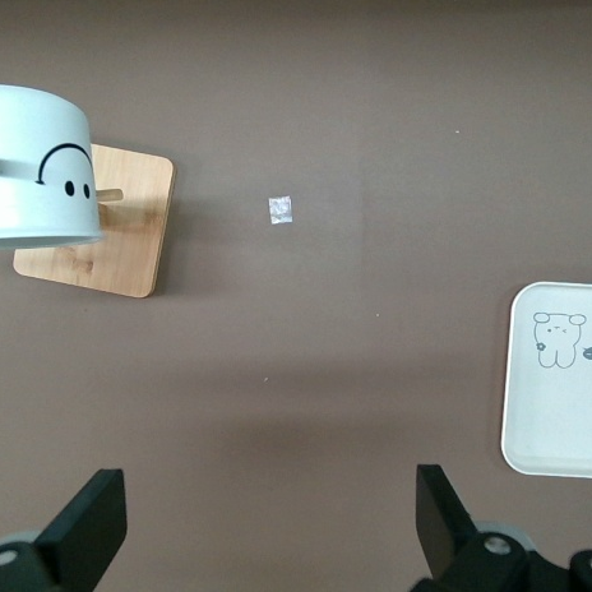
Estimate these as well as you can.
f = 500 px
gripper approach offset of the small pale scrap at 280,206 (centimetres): 40.5
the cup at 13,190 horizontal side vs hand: left
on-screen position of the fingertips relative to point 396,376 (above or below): below
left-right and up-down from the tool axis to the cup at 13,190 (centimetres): left by 15.4, up by 10.9
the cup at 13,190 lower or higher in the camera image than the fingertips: higher
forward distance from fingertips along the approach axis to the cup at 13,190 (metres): 0.122
